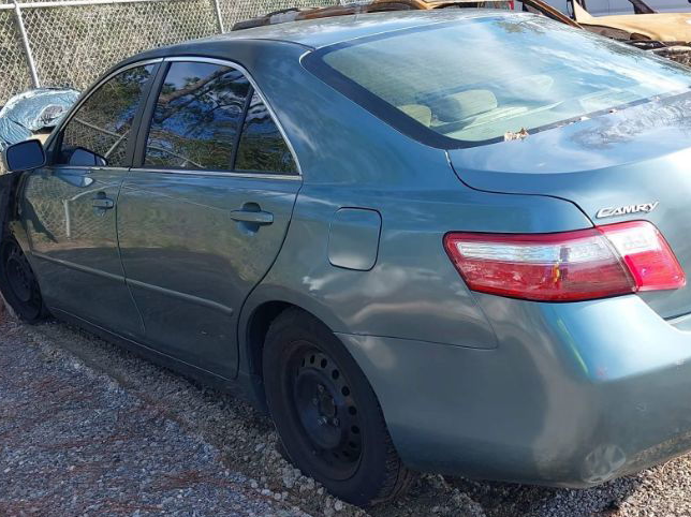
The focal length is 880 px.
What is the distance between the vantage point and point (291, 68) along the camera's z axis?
10.7 feet

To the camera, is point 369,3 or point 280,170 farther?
point 369,3

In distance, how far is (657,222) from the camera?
237 cm

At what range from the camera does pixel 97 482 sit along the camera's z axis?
3646 mm

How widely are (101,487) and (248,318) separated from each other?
0.98m

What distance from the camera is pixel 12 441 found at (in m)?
4.15

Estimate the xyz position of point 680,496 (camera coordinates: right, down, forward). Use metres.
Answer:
(1.16, 0.82, 2.97)

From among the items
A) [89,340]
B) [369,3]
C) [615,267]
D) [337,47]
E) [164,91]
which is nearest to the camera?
[615,267]

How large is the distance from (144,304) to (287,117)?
1301mm

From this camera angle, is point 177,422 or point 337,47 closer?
point 337,47

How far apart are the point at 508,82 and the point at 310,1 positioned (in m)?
12.9

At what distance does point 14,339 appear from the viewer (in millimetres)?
5576

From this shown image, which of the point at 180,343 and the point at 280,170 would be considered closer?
the point at 280,170

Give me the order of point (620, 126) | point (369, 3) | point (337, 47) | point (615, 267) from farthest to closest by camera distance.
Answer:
point (369, 3)
point (337, 47)
point (620, 126)
point (615, 267)

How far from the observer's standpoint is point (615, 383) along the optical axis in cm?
226

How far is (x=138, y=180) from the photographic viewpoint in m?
3.94

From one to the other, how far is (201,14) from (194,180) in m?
9.35

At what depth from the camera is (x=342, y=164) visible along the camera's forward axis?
9.53ft

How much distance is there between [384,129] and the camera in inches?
112

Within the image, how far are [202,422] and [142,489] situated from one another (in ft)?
1.90

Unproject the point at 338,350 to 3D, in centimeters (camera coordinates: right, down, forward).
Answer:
(-2, 30, 290)

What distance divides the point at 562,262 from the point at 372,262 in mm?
629

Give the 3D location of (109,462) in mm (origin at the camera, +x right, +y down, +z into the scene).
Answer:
(-996, 868, 3801)
